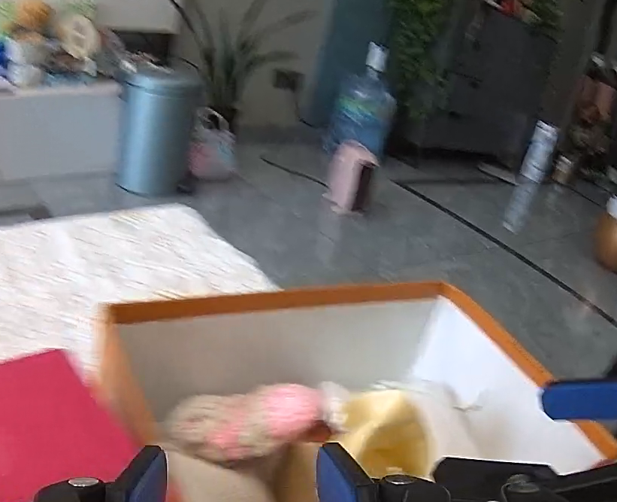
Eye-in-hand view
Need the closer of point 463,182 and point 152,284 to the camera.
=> Point 152,284.
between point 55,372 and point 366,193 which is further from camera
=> Point 366,193.
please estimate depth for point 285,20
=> About 2.30 metres.
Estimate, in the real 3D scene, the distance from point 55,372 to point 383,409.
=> About 0.17 metres.
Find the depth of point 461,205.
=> About 2.53 metres.
